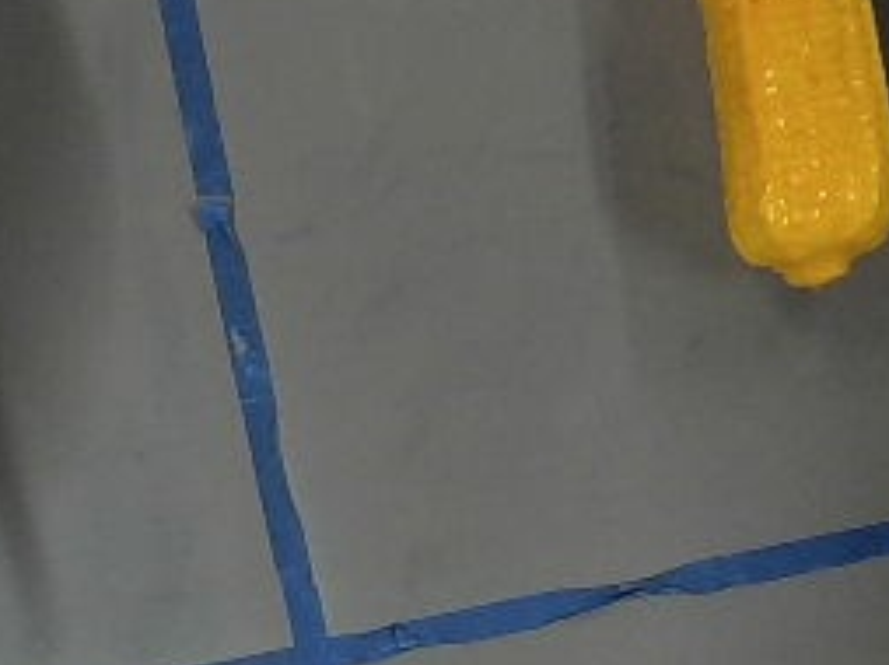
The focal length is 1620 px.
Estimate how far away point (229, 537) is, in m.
0.46
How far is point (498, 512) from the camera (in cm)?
45.7
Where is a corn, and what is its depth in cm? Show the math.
Position in the image: (803, 113)
Opposite edges: (709, 29), (868, 8)
Apparent size = √((868 - 709)² + (29 - 8)²) = 160 px
Physical size ≈ 4.0 cm
Depth = focal length × physical size / apparent size = 1620 × 4.0 / 160 = 40.5 cm
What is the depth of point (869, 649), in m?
0.46
